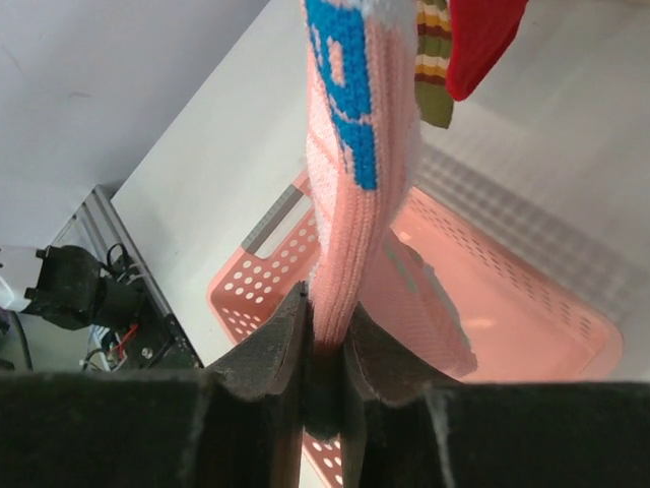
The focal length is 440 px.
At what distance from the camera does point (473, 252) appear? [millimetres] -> 364 mm
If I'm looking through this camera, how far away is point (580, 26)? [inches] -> 16.7 in
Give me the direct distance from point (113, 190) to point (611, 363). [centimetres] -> 82.1 cm
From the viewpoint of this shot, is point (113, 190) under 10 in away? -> no
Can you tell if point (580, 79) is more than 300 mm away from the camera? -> yes
